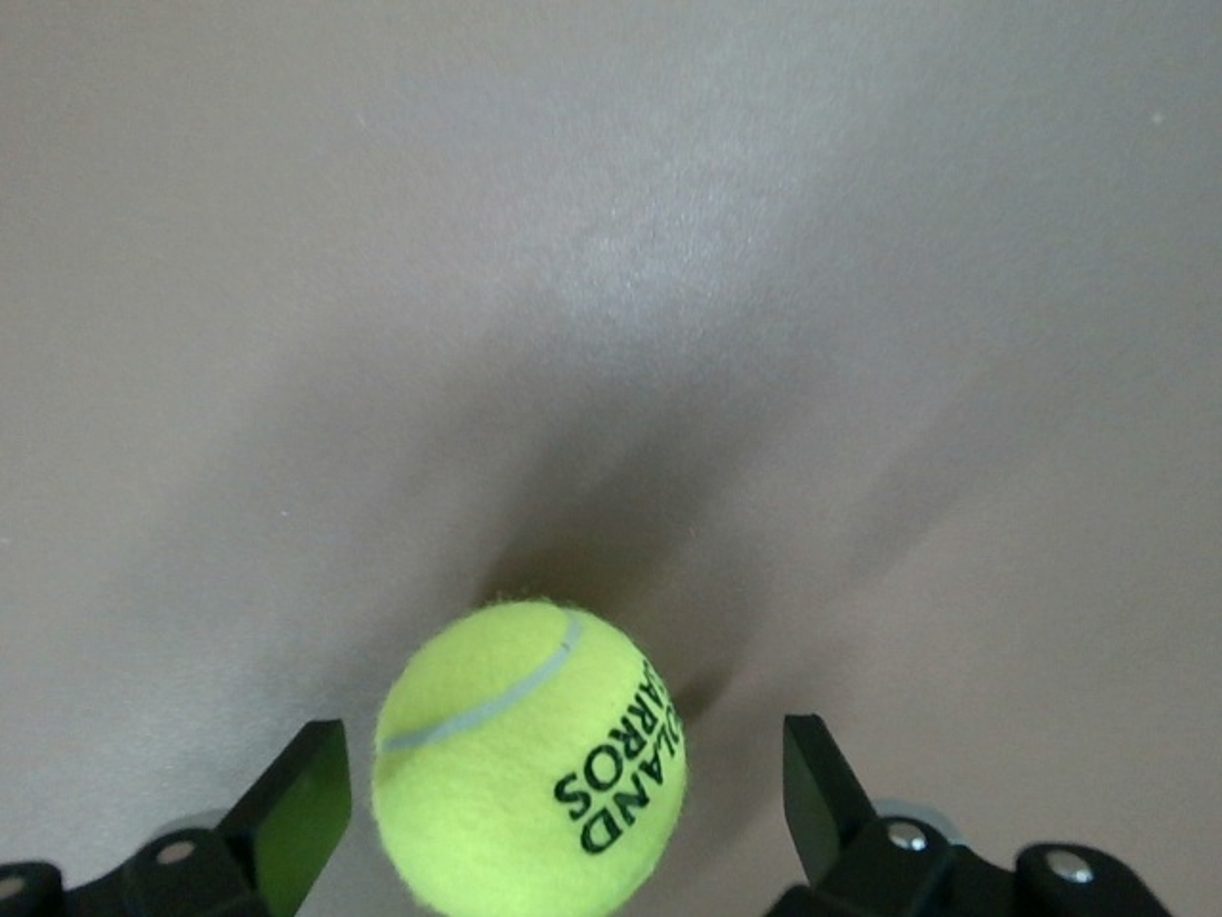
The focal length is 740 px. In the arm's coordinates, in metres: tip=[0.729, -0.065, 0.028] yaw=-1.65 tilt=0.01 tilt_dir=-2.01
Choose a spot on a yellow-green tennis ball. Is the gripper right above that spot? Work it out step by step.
Yellow-green tennis ball: at (531, 763)
Spot straight below the gripper: (567, 730)
Error right in the image ≈ -0.005 m
Error up in the image ≈ 0.003 m
Image right, in the arm's axes = (cos(yaw), sin(yaw)) = (cos(-1.65), sin(-1.65)) = (-0.079, -0.997)
Image up, in the arm's axes = (-sin(yaw), cos(yaw)) = (0.997, -0.079)
Move = error right × image right + error up × image up = -0.005 × (-0.079, -0.997) + 0.003 × (0.997, -0.079) = (0.003, 0.005) m
Target = tip + move = (0.729, -0.065) + (0.003, 0.005) = (0.732, -0.060) m
Distance to move = √(0.003² + 0.005²) = 0.006 m
Lined up (within 0.02 m)? 0.006 < 0.02, so yes
